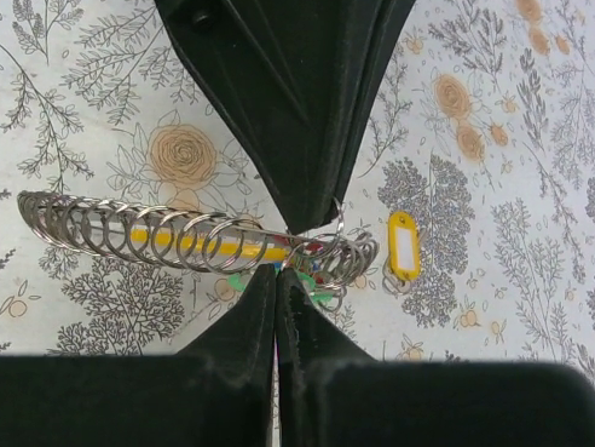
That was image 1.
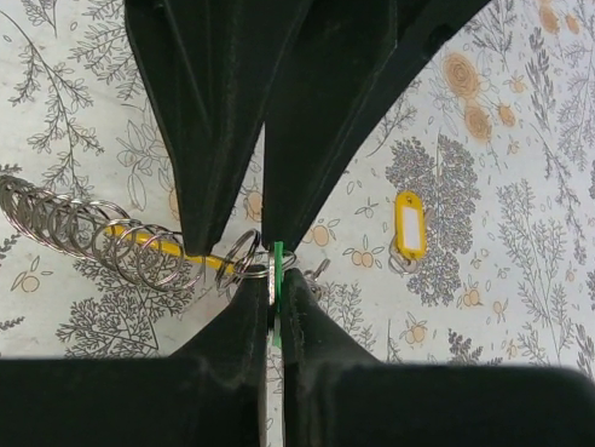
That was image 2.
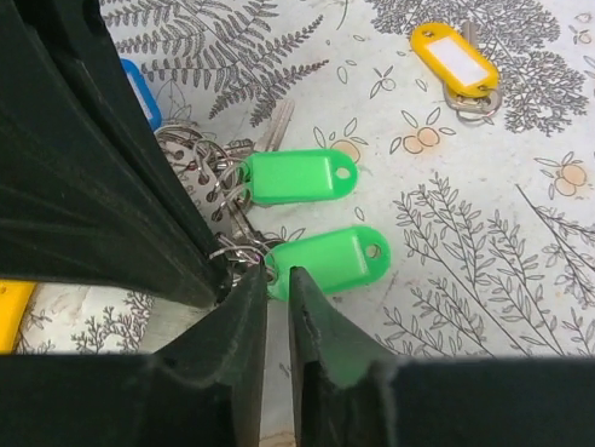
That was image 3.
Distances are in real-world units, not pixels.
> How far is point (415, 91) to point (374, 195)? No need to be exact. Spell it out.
six centimetres
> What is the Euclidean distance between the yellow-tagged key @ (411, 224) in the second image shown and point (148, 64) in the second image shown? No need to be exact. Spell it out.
twenty-three centimetres
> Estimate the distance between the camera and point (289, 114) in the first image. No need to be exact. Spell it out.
fourteen centimetres
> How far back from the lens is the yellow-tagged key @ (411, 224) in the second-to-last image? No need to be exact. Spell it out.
thirty-two centimetres
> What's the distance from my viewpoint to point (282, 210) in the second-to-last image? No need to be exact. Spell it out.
fifteen centimetres
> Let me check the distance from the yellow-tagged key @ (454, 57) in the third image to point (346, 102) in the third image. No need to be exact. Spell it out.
five centimetres
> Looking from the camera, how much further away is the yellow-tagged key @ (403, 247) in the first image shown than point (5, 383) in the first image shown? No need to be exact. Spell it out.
twenty-nine centimetres
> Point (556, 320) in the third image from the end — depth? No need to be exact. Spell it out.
thirty-eight centimetres
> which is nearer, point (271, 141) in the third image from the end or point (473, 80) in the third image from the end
point (271, 141) in the third image from the end
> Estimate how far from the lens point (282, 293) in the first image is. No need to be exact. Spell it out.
twelve centimetres
